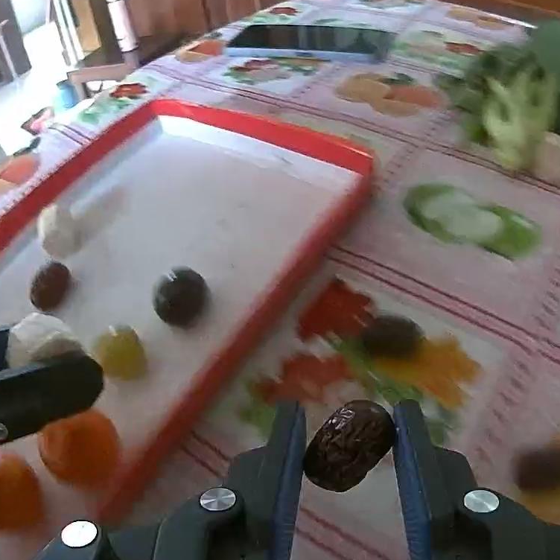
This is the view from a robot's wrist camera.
**Question:** When rendering a z-buffer whose values increase with distance from the camera, which has the smaller value, the dark fruit at (x=357, y=436) or the phone?
**Answer:** The dark fruit.

**Question:** Would the dark fruit at (x=357, y=436) lead if the dark fruit at (x=357, y=436) and the phone got reeled in toward the camera together?
**Answer:** Yes.

